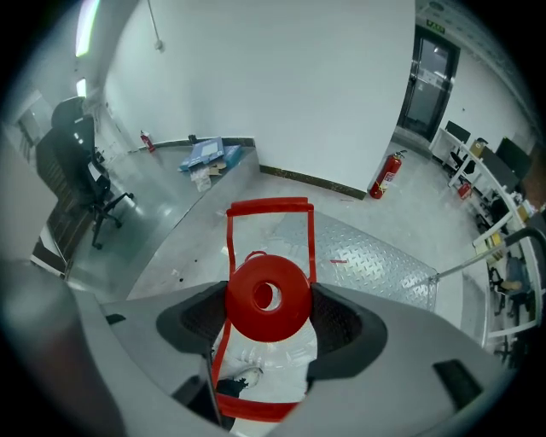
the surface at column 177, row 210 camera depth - 0.721 m
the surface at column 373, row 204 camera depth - 0.961 m
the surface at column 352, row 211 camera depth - 0.939 m
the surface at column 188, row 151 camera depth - 1.266 m
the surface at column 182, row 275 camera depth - 0.750 m
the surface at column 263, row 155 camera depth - 1.120 m
